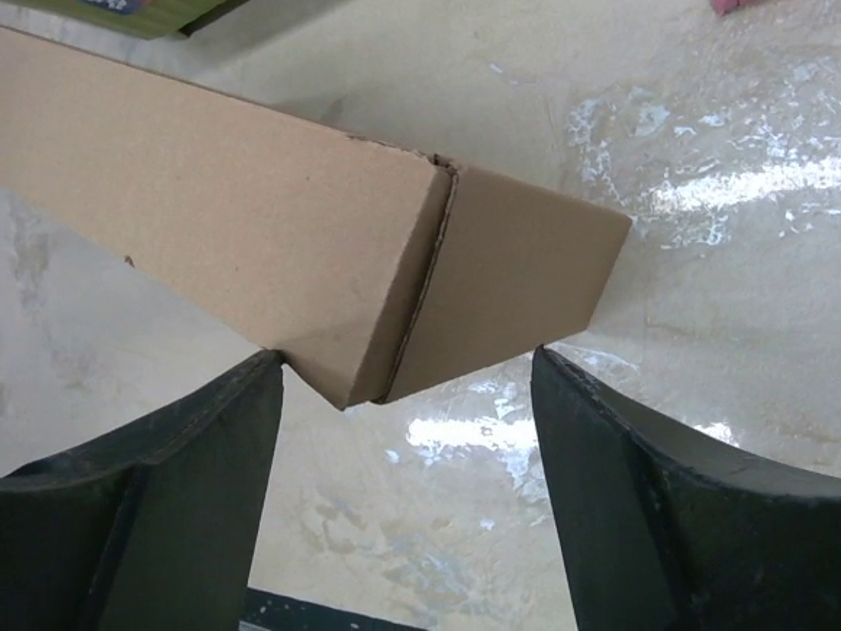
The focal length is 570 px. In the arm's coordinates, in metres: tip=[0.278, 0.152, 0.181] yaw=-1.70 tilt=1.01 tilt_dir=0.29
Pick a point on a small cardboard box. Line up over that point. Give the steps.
Small cardboard box: at (400, 271)
Where the gripper would land: (405, 360)
Error right in the image: about 0.011 m
Error up in the image: about 0.023 m
Image right, in the arm's axes = (cos(yaw), sin(yaw)) = (cos(-1.70), sin(-1.70)) = (-0.129, -0.992)
Image up, in the arm's axes = (-sin(yaw), cos(yaw)) = (0.992, -0.129)
Move = error right * image right + error up * image up = 0.011 * (-0.129, -0.992) + 0.023 * (0.992, -0.129) = (0.021, -0.014) m
New position = tip + move = (0.278, 0.152) + (0.021, -0.014) = (0.299, 0.138) m
Distance to move = sqrt(0.021^2 + (-0.014)^2) = 0.025 m
Already lined up (within 0.02 m)? 0.025 >= 0.02, so no
